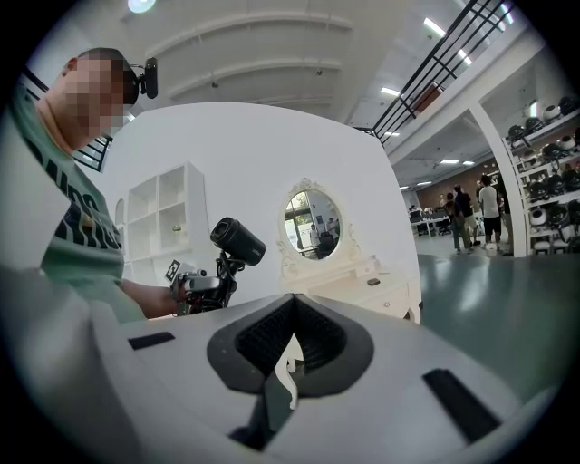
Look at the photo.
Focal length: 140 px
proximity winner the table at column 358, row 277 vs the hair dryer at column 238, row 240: hair dryer
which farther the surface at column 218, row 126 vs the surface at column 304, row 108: surface at column 304, row 108
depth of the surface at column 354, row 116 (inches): 134.8
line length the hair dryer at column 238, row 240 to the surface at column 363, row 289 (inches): 31.7
